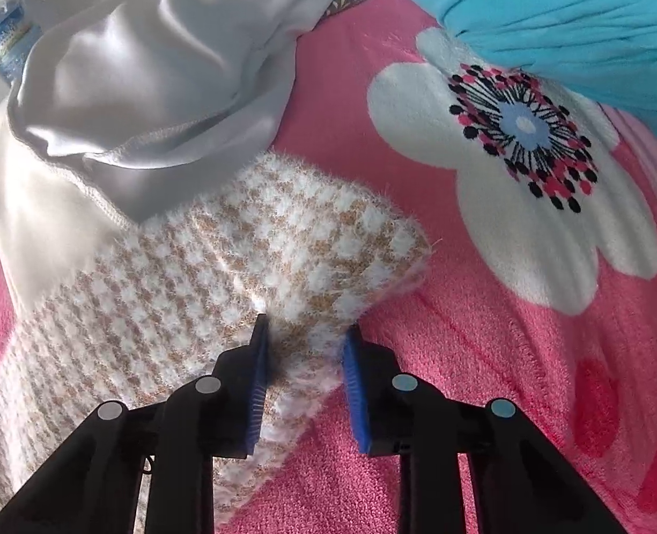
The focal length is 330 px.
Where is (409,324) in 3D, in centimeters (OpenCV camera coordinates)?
(3.8, 2.7, 14.9)

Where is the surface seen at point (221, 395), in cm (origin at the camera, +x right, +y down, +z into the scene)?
(-2.6, 3.3, 7.5)

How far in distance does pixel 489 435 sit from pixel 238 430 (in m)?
0.059

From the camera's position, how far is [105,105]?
0.127 meters

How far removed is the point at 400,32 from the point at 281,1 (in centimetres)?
10.9

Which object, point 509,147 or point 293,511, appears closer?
point 293,511

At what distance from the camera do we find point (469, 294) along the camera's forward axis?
150mm

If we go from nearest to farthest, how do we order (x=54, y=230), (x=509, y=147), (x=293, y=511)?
1. (x=293, y=511)
2. (x=54, y=230)
3. (x=509, y=147)

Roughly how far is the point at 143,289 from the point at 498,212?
18.9cm

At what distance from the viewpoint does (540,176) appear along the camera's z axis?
17.6cm

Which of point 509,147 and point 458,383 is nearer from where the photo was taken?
point 458,383

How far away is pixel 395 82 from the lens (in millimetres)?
209

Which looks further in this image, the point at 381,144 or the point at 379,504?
the point at 381,144

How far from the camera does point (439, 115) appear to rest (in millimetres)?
195

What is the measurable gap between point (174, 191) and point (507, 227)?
17.5cm

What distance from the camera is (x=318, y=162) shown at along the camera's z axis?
0.599 feet

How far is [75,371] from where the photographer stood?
0.407 feet

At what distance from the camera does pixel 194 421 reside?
0.065m

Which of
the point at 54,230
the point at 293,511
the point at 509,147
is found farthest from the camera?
the point at 509,147

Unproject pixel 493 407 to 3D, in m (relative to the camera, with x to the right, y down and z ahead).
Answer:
(0.042, 0.036, 0.071)

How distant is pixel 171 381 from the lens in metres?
0.130

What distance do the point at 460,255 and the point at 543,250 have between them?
0.053 m

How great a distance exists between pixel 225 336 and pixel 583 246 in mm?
204
